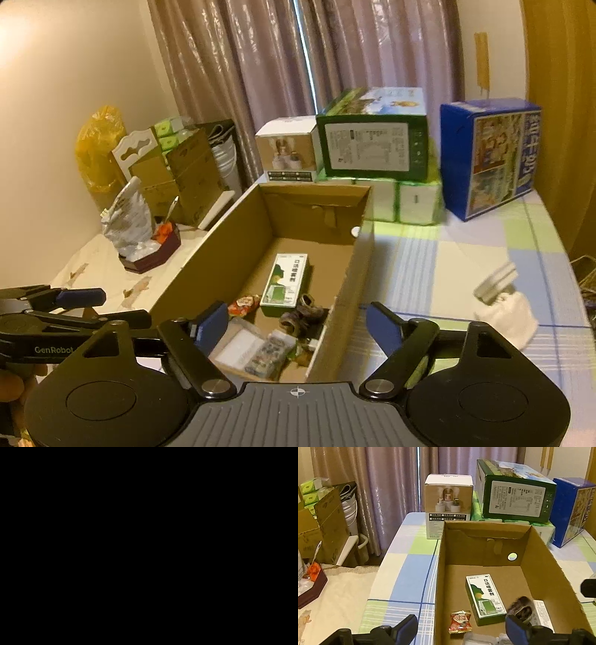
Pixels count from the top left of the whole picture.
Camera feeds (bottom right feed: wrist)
For the small red sweet packet near (459,623), the width is 1.3 inches.
Between the small red sweet packet near (459,623) and the checked tablecloth near (407,574), the distance is 8.0 inches.
As far as I can tell, the checked tablecloth near (407,574) is 18.1 inches from the camera.
